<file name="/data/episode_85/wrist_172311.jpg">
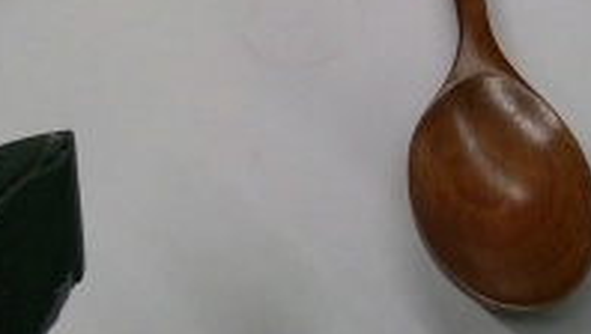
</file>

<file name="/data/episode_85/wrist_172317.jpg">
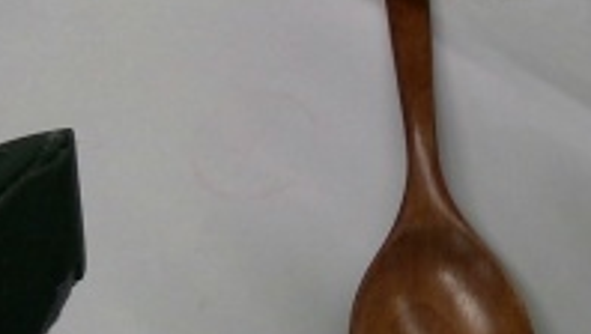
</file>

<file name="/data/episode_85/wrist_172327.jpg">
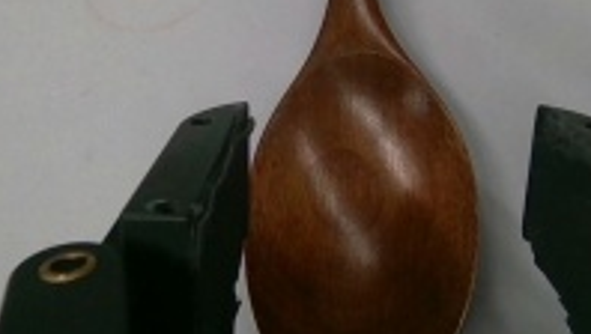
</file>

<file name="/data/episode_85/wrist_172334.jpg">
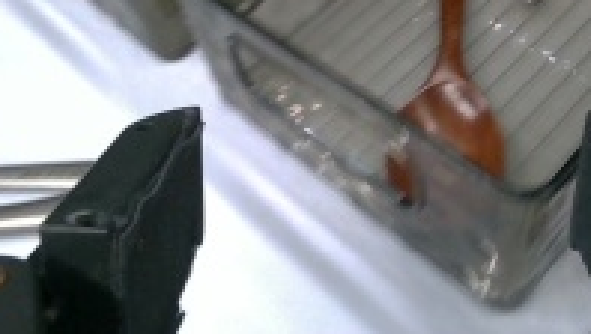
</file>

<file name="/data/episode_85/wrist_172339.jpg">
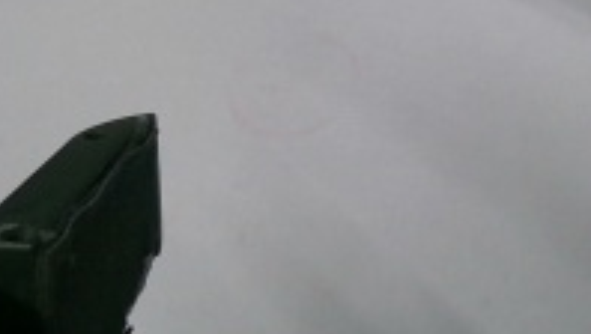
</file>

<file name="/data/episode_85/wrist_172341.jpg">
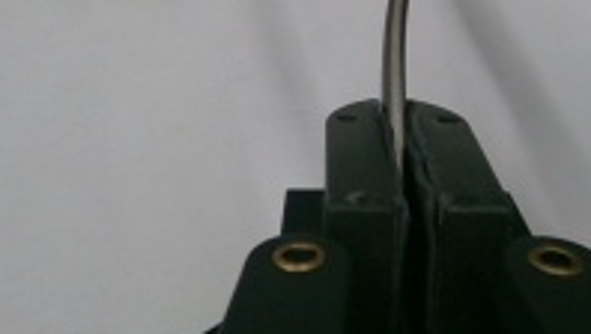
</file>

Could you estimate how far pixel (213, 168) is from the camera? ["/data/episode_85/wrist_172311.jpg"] 0.174 m
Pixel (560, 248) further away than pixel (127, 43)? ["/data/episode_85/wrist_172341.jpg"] No
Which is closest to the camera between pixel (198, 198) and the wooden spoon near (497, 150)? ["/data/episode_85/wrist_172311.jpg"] The wooden spoon near (497, 150)
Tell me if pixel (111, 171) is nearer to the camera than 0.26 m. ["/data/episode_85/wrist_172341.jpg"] Yes
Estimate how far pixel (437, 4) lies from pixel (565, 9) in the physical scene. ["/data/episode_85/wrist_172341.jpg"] 0.040 m
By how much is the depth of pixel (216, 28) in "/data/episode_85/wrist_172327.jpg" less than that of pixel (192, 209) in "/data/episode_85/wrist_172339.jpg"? 0.028 m
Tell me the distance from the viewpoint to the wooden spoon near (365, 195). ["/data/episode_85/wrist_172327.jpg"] 0.110 m
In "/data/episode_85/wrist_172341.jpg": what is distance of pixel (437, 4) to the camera 0.201 m
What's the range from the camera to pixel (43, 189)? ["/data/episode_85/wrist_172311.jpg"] 0.073 m
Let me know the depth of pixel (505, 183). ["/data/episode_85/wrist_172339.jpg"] 0.155 m
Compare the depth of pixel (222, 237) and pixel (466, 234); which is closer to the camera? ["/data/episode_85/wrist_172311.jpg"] Pixel (466, 234)
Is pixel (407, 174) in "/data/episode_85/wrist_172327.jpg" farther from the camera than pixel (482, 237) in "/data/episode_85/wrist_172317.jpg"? No
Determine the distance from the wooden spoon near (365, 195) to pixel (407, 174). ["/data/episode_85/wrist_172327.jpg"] 0.013 m
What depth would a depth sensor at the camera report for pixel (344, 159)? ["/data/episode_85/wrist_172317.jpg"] 0.188 m
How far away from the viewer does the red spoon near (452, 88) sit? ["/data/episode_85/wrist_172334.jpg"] 0.239 m
